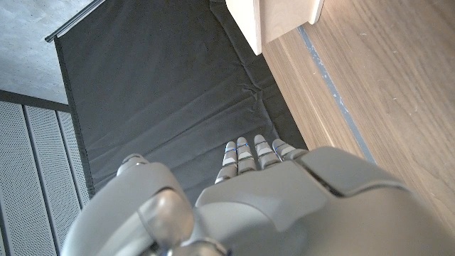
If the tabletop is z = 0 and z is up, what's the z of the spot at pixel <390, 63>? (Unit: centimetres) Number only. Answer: 0.0
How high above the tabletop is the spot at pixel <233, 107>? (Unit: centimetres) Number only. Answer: 17.2
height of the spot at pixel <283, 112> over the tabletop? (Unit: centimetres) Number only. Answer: 2.5
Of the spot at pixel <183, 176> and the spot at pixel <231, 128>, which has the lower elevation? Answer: spot at pixel <231, 128>
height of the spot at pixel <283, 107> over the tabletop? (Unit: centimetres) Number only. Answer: 1.7
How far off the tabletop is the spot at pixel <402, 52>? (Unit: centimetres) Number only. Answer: 0.0
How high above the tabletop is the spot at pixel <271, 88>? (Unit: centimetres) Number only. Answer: 2.6
